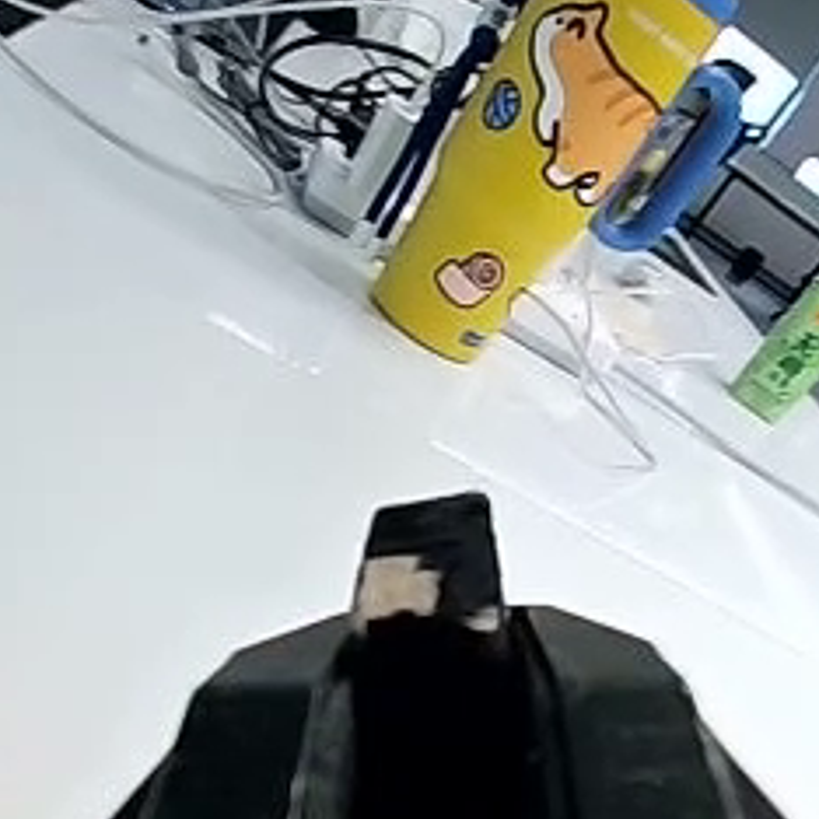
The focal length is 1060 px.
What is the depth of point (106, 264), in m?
0.39
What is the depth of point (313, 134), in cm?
69.9
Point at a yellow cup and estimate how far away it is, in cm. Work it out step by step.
Location: (624, 19)
Edges: (473, 99), (614, 177)
Apparent span = sqrt((614 - 473)^2 + (177 - 99)^2) = 161 px
Real span ≈ 7.7 cm
Depth = focal length * real span / apparent span = 1060 * 7.7 / 161 = 50.7 cm
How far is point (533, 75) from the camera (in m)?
0.49
